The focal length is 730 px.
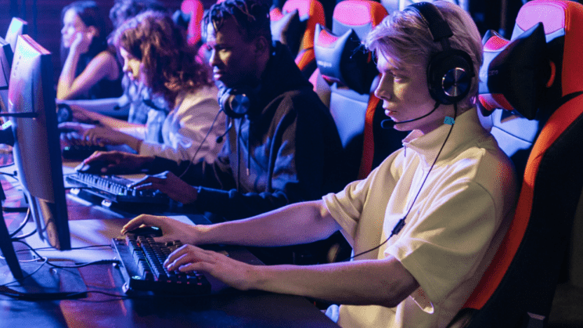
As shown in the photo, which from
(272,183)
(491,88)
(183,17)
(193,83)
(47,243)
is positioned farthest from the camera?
(183,17)

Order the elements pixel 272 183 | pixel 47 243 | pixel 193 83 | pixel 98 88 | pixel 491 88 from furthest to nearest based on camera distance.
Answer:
pixel 98 88
pixel 193 83
pixel 272 183
pixel 47 243
pixel 491 88

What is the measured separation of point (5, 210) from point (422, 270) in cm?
107

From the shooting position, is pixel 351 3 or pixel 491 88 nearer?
pixel 491 88

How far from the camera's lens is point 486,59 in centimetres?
121

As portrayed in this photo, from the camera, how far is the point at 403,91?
1.17 m

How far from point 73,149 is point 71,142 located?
0.06 m

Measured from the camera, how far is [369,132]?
174cm

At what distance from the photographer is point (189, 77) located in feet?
8.31

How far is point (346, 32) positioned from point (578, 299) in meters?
1.38

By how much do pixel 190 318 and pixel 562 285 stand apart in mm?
2069

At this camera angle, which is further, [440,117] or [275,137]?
[275,137]

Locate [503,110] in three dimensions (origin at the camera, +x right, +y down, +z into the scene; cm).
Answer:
(37, -9, 127)

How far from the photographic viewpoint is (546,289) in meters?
1.07

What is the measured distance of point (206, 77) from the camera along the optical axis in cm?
257

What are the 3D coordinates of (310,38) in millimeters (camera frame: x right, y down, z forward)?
(72, -484, 2797)

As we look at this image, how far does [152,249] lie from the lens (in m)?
1.21

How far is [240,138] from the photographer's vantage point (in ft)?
6.41

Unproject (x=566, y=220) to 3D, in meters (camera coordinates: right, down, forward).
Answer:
(0.40, 0.08, 1.06)

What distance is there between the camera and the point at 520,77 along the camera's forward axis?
1057 mm

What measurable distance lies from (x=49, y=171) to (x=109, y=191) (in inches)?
28.2

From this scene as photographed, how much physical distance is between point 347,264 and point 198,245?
1.21 feet

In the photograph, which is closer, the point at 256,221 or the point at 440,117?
the point at 440,117
